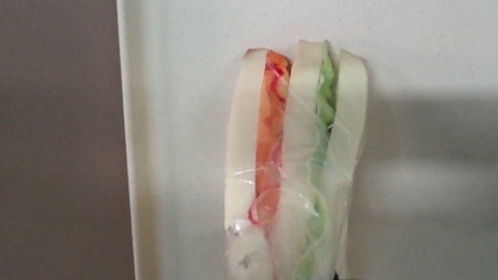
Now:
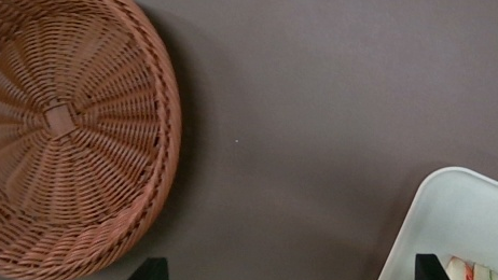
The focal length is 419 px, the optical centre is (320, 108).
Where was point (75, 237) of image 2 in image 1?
out of view
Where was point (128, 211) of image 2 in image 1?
out of view
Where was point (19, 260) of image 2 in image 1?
out of view
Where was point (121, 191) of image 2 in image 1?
out of view
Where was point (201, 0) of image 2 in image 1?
out of view
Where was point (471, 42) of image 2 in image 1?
out of view
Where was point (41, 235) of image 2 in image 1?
out of view
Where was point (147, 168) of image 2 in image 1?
out of view
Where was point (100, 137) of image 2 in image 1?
out of view
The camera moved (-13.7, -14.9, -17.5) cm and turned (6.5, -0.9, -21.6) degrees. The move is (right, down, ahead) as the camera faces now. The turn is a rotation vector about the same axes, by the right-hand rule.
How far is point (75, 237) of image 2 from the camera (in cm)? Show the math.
In image 1: out of view, so can't triangulate
Depth ≈ 40.8 cm
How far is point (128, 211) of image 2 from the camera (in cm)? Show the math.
In image 1: out of view, so can't triangulate
Depth ≈ 39.5 cm
